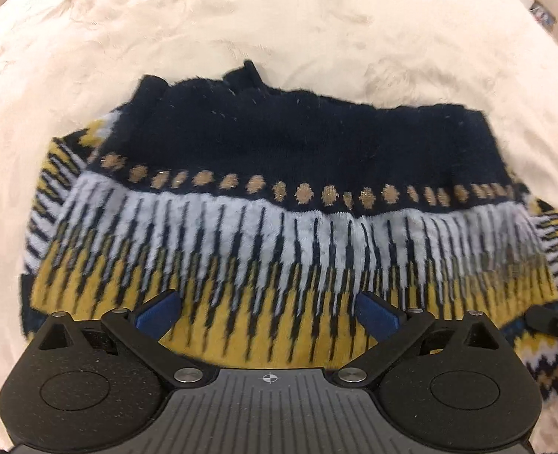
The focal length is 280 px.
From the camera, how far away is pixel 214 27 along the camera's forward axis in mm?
202

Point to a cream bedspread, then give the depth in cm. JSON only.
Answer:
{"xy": [310, 25], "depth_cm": 21.1}

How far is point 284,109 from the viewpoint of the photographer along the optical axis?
17.8 centimetres

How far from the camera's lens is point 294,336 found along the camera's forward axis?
13.7 centimetres

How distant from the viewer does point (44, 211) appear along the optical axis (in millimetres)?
131

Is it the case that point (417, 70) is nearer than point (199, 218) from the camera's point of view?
No

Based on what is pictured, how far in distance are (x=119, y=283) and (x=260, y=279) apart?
80mm

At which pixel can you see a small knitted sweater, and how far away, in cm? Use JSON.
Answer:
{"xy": [272, 219], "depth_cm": 15.4}

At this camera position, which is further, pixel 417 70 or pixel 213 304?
pixel 417 70

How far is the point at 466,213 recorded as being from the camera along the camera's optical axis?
0.532 feet

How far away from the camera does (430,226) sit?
15.8 centimetres

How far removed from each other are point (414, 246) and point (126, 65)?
0.866 feet

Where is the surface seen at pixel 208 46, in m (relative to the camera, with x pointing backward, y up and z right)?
(-0.194, 0.153, -0.059)

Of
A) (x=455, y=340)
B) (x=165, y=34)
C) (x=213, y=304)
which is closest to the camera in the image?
(x=455, y=340)

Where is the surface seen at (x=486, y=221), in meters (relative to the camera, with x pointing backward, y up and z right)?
(-0.155, 0.005, 0.146)

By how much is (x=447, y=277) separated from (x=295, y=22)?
249 mm

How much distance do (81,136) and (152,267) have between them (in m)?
0.109

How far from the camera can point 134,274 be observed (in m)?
0.137

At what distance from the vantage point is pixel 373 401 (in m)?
0.052
